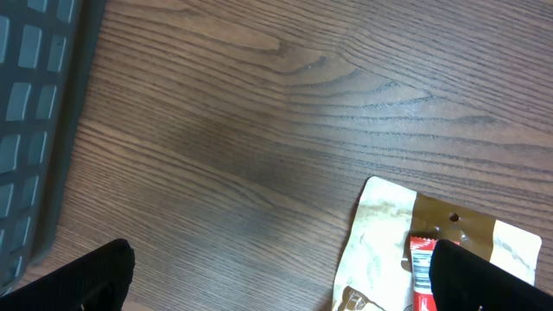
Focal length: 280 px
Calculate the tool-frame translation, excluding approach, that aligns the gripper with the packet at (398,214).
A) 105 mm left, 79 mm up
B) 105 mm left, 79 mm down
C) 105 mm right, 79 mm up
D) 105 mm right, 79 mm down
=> D)
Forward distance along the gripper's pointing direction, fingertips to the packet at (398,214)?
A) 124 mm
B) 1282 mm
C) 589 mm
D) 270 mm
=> A)
